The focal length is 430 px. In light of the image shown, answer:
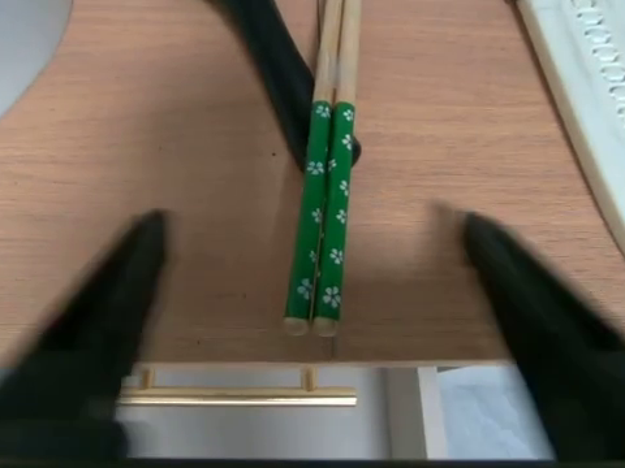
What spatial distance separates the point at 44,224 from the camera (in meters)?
0.140

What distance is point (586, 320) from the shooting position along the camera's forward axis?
9.2 cm

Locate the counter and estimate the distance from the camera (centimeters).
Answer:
(159, 130), 16.0 centimeters

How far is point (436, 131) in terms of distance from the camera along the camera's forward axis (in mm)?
160

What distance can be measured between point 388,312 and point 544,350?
0.051 metres

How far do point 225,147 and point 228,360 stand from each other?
7.7cm

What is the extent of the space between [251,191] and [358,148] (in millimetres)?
41

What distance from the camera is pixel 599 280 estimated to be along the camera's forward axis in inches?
5.81

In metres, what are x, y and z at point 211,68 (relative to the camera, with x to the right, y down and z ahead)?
(-0.042, -0.069, 0.174)

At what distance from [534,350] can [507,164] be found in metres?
0.087

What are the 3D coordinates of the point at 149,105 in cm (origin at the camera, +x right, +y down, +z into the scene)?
(-6.5, -5.1, 16.4)

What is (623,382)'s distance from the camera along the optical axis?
7.7cm

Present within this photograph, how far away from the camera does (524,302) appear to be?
0.098 metres

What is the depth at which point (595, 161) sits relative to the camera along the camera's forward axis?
0.160 metres

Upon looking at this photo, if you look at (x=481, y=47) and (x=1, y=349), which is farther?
(x=481, y=47)

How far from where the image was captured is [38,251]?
0.448ft
